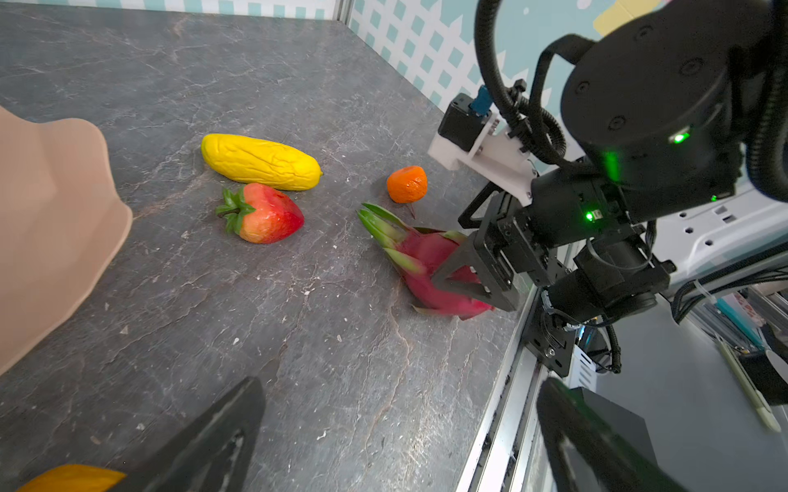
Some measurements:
(1) If a perception system reported the orange-yellow fruit at (72, 478)'s side relative to the gripper in the camera view with left and right swapped by a bug, which side would it report, left or right?
Solution: Right.
(2) Scanning the image from right to left, is the orange-yellow fruit at (72, 478) passed before the strawberry at (264, 214)?
Solution: No.
(3) Say the yellow oblong fruit at (260, 162) is blown rightward. Does it drift toward the edge or the middle of the image?
Solution: The middle.
(4) If the orange-yellow fruit at (72, 478) and the strawberry at (264, 214) were towed in a line straight toward the camera, would the orange-yellow fruit at (72, 478) be in front?
Solution: Yes.
(5) Would the yellow oblong fruit at (260, 162) be cut away before the middle if you cropped the photo bit by bit from its right side?
Solution: No.
